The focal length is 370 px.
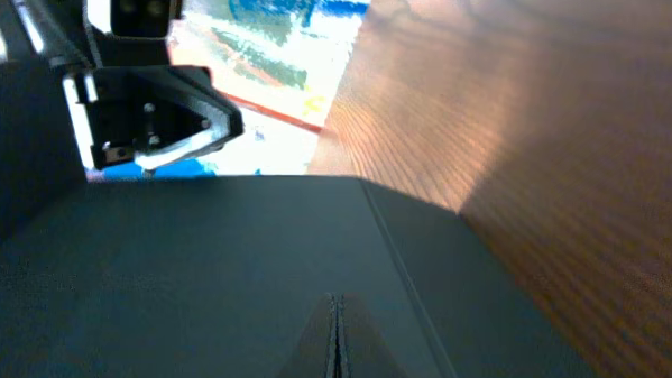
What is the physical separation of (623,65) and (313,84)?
81.3cm

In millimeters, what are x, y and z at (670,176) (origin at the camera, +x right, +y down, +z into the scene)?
(134, -5, 146)

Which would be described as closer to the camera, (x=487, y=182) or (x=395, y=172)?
(x=487, y=182)

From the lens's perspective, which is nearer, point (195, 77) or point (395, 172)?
point (195, 77)

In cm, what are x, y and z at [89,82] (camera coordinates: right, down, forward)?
(-15.0, -6.5, 21.7)

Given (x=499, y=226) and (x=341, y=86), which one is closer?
(x=499, y=226)

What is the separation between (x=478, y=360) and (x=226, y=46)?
907 millimetres

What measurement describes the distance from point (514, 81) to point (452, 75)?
3.84 inches

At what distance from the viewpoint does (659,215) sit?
14.6 cm

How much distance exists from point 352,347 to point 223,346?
7.3 cm

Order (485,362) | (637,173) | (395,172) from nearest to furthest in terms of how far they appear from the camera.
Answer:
(485,362)
(637,173)
(395,172)

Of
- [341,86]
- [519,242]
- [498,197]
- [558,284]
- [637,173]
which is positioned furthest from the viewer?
[341,86]

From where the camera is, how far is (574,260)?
0.174 metres

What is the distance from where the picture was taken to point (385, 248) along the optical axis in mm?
195

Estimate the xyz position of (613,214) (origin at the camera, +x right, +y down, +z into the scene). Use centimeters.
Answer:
(12.4, 1.2, 16.3)

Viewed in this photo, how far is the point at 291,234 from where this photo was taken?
0.188 metres

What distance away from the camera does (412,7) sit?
528mm

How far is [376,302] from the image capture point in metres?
0.152

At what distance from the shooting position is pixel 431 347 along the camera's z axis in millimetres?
136

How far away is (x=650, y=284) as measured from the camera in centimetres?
14.2

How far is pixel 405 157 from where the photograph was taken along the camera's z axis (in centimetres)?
39.8

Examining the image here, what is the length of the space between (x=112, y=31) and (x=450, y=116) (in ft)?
0.876

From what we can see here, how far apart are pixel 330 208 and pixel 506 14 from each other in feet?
0.718
